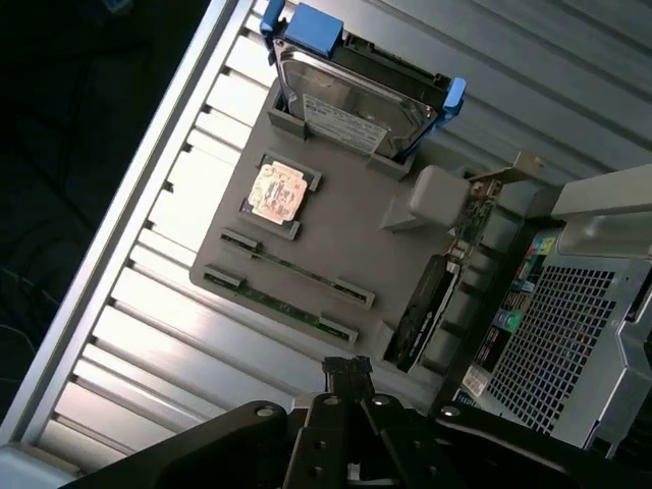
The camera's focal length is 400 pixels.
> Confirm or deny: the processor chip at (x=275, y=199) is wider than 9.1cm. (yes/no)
No.
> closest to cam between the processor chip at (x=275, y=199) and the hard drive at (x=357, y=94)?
The hard drive.
